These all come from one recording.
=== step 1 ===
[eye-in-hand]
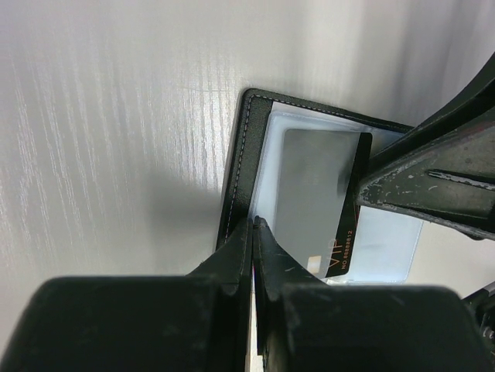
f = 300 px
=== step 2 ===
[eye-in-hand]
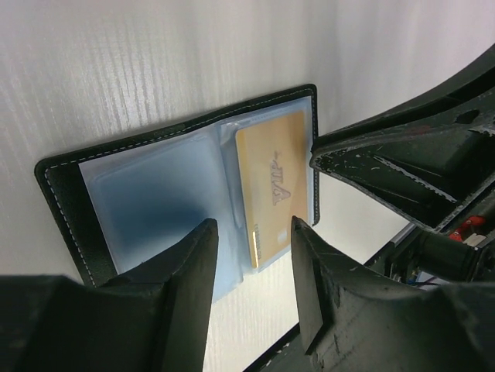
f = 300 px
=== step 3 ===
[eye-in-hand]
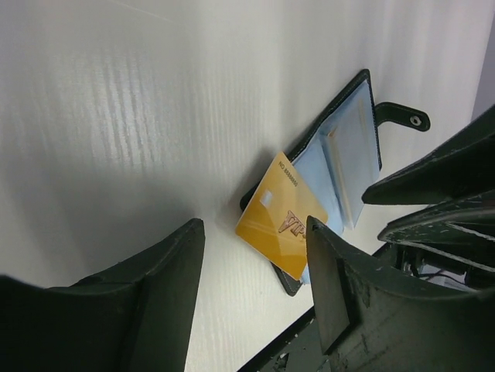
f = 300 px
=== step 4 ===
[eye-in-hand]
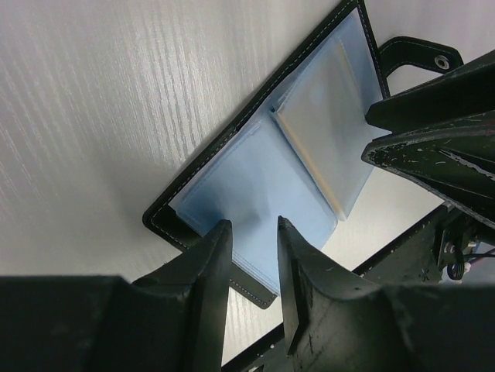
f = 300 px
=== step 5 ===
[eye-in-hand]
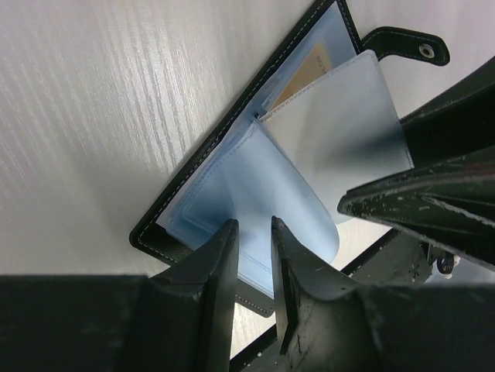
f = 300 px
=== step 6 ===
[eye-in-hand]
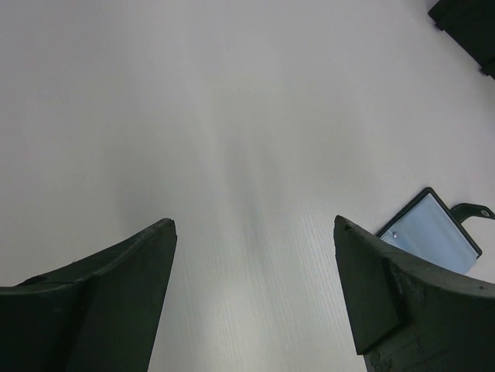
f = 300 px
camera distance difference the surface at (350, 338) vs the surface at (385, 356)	0.236m
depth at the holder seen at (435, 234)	0.361m
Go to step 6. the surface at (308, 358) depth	0.315m
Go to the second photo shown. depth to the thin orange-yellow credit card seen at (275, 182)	0.181m
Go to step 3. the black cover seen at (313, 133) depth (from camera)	0.199m
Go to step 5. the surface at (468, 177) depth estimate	0.110m
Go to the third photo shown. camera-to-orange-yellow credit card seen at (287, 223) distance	0.191m
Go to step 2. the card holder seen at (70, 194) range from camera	0.114m
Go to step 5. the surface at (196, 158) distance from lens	0.131m
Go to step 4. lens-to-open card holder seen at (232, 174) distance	0.142m
